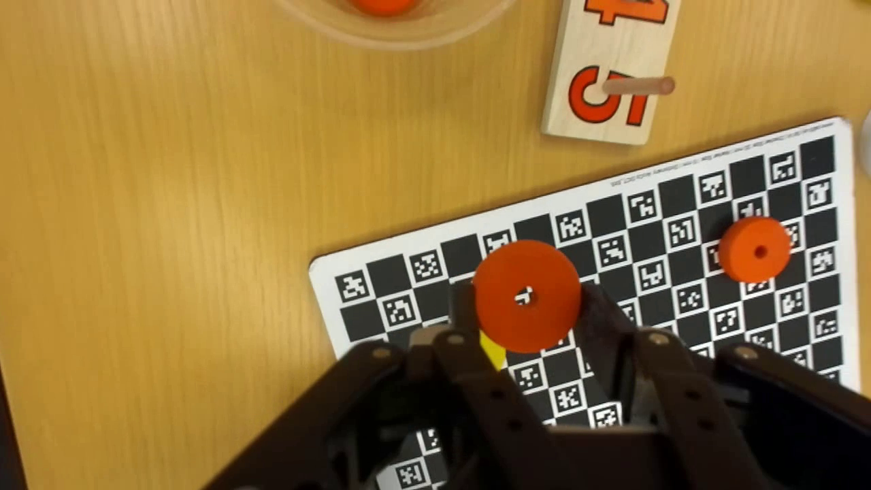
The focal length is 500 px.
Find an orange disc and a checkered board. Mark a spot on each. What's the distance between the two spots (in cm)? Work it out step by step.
Orange disc: pixel (527, 264), depth ≈ 16.5 cm
Checkered board: pixel (636, 225), depth ≈ 26.9 cm
Difference across the image ≈ 7.9 cm
Depth difference = 26.9 − 16.5 = 10.4 cm
Straight-line distance = √(difference across the image² + depth difference²) = √(7.9² + 10.4²) = 13.1 cm
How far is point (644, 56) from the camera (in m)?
0.240
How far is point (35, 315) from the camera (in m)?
0.254
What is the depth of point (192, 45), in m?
0.226
